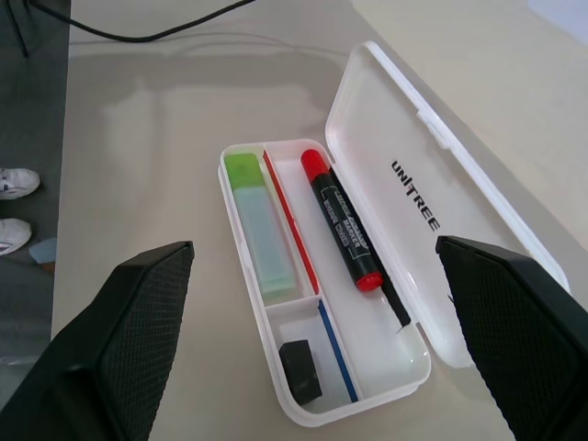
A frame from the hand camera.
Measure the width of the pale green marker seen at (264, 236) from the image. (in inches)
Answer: 1.0 in
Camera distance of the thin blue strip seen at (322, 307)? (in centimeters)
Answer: 22.4 cm
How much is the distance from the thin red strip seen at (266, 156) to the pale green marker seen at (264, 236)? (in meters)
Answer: 0.072 m
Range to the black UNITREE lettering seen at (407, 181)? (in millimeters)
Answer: 222 mm
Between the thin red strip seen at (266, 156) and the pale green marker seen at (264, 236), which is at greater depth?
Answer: the thin red strip
